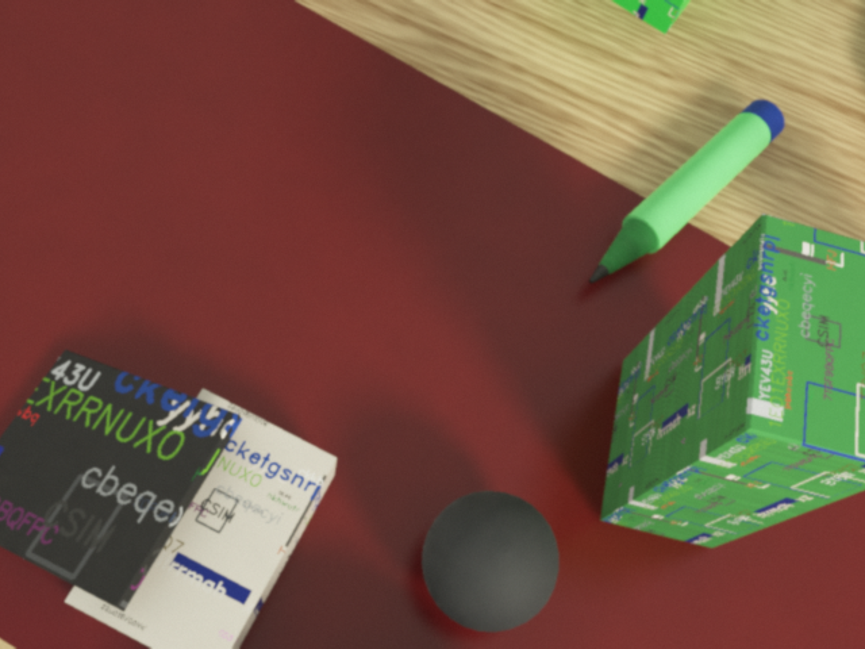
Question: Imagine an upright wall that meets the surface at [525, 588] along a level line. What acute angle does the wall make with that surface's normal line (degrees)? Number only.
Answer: 37

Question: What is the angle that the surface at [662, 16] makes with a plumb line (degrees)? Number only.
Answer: 0

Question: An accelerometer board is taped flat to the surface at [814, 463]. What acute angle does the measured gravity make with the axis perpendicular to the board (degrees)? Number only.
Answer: 90

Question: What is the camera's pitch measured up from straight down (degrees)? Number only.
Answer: 24

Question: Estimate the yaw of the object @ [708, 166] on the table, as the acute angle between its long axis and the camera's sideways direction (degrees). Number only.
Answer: 45

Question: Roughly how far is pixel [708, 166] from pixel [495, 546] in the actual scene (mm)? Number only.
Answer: 170

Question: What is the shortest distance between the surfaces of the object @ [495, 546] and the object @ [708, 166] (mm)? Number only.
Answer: 86

